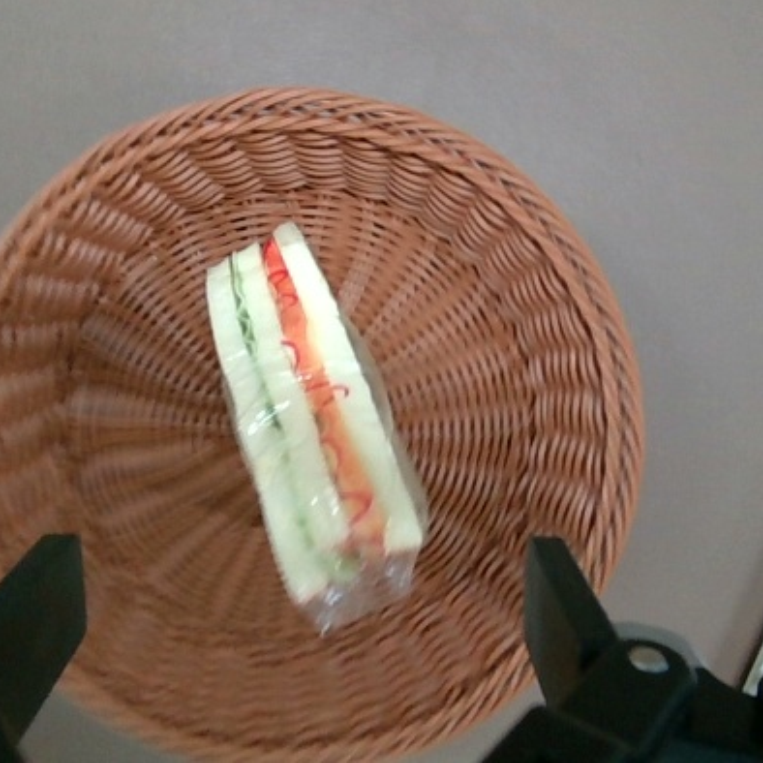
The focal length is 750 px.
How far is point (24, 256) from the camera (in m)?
0.299
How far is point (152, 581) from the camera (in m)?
0.356
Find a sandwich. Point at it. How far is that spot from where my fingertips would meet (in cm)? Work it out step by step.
Where the fingertips would meet: at (309, 549), depth: about 16.3 cm
Sandwich: at (312, 425), depth: about 26.5 cm
Ahead = object depth - fingertip depth = 26.5 - 16.3 = 10.2 cm
Right of the fingertips: about -0.6 cm
Down from the fingertips: about -1.1 cm
Total distance = sqrt(ahead^2 + right^2 + down^2) = sqrt(10.2^2 + (-0.6)^2 + (-1.1)^2) = 10.3 cm
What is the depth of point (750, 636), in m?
0.384
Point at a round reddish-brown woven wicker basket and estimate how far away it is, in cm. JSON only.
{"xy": [516, 299], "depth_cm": 34.1}
